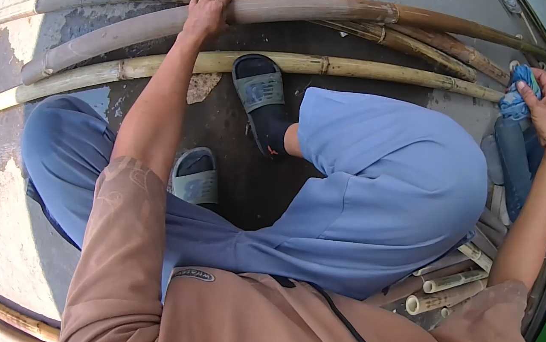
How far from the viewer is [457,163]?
7.55 inches

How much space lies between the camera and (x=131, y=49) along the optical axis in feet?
1.89

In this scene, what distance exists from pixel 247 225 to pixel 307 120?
0.39 metres

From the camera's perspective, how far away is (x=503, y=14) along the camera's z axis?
984mm

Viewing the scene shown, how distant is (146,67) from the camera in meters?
0.54

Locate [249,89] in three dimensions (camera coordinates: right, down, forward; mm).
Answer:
(-59, -191, 603)

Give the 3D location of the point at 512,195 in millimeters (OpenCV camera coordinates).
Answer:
(1129, 123, 860)

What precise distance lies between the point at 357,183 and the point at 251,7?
19.65 inches

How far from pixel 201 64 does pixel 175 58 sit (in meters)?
0.23

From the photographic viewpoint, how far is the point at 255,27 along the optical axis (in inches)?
25.95

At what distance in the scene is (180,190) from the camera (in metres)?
0.62

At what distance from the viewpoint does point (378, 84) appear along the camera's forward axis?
2.480 ft

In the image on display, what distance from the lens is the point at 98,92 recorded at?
22.81 inches

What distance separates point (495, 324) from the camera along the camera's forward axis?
19.3 centimetres

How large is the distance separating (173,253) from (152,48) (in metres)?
0.55

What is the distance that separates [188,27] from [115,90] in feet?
0.96

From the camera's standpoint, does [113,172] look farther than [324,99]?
No

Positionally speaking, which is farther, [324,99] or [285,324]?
[324,99]

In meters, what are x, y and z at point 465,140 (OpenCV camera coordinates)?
(0.184, -0.030, 0.203)

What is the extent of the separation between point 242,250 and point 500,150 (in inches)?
47.24
